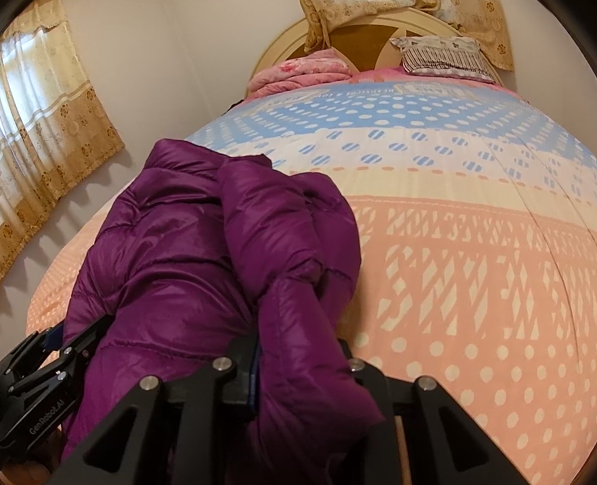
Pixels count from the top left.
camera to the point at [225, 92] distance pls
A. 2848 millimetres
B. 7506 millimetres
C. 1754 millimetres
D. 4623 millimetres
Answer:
C
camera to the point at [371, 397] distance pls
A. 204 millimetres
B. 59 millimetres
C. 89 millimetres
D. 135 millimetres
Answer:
B
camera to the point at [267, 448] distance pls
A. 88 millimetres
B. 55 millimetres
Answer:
B
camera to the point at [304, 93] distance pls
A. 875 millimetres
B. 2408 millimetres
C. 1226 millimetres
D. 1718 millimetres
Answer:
A
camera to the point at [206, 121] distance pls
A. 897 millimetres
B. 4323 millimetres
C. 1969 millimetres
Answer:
C
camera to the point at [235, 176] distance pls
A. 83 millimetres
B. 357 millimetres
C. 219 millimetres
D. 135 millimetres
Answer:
D
